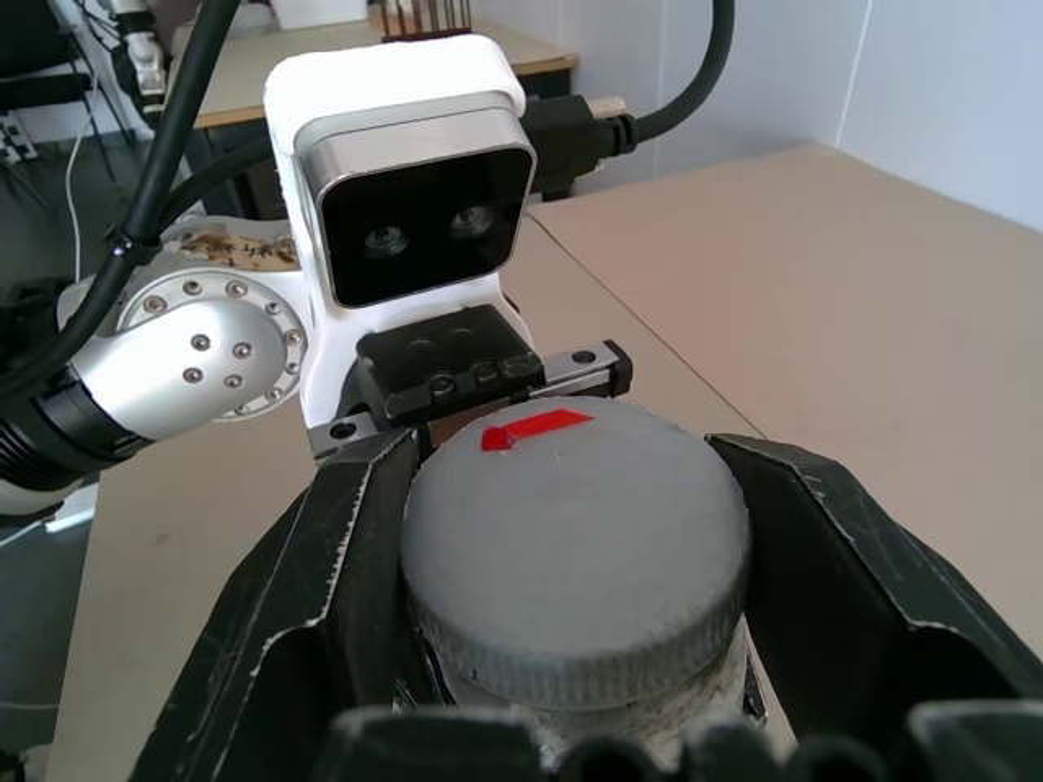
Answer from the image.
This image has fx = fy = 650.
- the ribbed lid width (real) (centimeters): 4.3
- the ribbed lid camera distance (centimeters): 8.0
